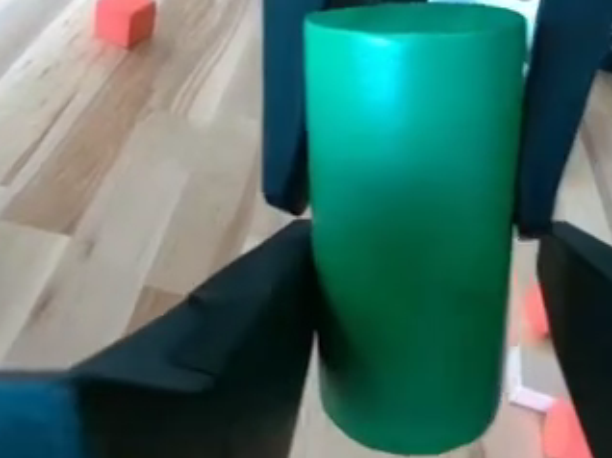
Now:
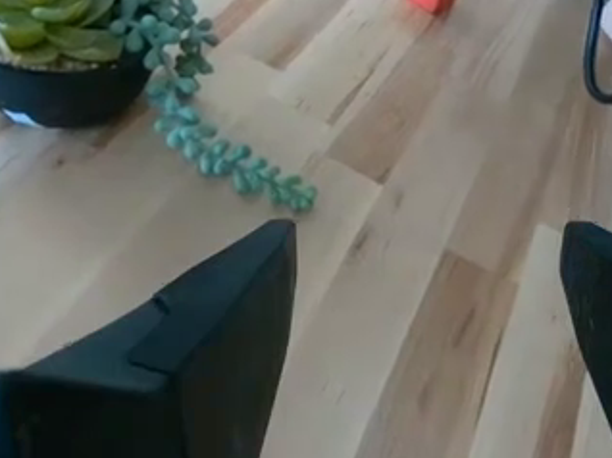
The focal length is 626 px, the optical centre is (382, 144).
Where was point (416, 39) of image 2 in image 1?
[109, 76]
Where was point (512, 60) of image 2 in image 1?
[217, 81]
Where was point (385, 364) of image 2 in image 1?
hidden
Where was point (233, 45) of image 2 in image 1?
out of view
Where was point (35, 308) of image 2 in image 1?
out of view
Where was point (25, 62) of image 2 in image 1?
out of view
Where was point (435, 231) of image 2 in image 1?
[132, 271]
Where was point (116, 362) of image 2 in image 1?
on the gripper
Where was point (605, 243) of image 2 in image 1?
on the gripper
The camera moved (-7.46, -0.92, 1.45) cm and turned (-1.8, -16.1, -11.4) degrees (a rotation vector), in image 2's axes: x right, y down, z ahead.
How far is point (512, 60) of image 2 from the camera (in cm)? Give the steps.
In image 1: (217, 81)
Lens distortion: small
With the camera's turn undone = (217, 81) rotated by (1.8, 16.1, 11.4) degrees = (412, 50)
Parallax in x = 412 - 512 = -100 px
Pixels from centre = 412 - 382 = 30 px
Depth = (focal length × move right - pixels from centre × move ahead) / parallax = (626 × (-7.46) - 30 × 1.45) / (-100) = (-4669.96 - 43.5) / (-100) = -4713.46 / (-100) = 47.1 cm
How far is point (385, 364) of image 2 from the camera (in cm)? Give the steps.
In image 1: hidden, so can't triangulate
Depth by eye ≈ 28.3 cm
